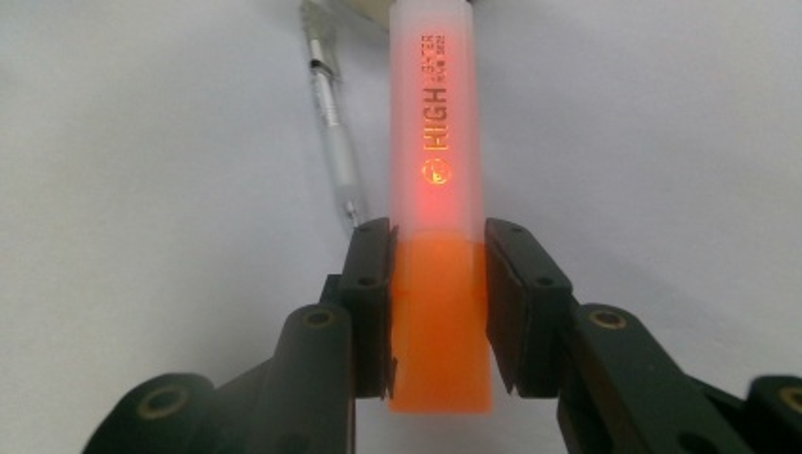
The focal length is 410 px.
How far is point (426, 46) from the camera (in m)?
0.096
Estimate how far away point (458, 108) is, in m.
0.091
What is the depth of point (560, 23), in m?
0.208
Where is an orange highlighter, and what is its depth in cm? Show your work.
Pixel: (441, 246)
Edge pixels: (392, 206), (481, 206)
Span in the image = 481 - 392 = 89 px
Real span ≈ 1.9 cm
Depth = focal length * real span / span in the image = 410 * 1.9 / 89 = 8.8 cm
